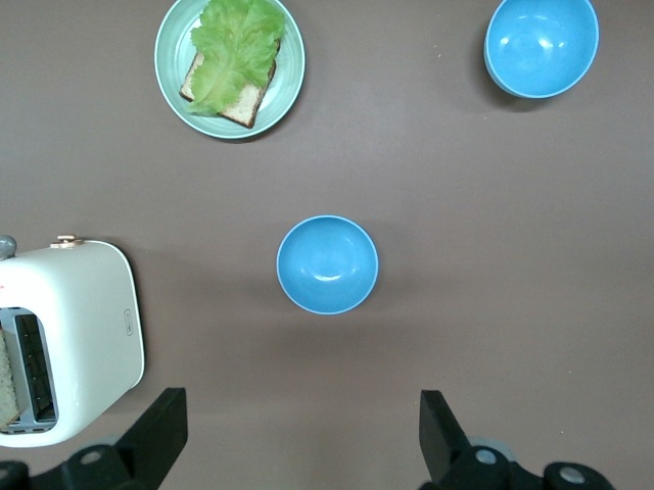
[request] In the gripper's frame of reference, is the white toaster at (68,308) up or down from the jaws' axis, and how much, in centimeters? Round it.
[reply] down by 3 centimeters
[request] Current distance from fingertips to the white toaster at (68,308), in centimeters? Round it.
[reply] 39 centimeters
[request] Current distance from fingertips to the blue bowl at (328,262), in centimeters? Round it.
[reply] 40 centimeters
